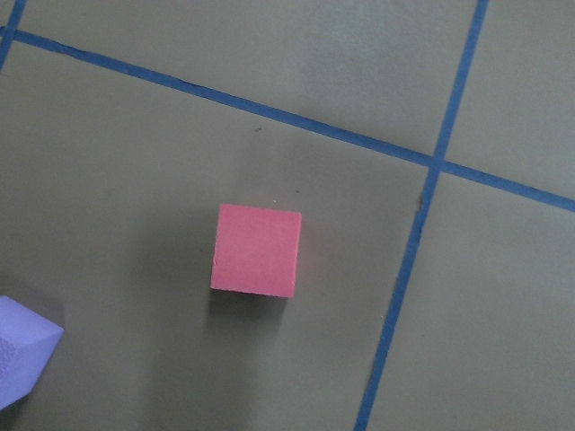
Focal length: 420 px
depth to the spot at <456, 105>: 37 centimeters
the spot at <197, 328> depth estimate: 36 centimeters
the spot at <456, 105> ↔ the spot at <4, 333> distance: 41 centimeters
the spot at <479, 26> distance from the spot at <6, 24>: 43 centimeters
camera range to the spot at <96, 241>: 36 centimeters
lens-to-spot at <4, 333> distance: 31 centimeters
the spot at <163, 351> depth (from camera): 36 centimeters
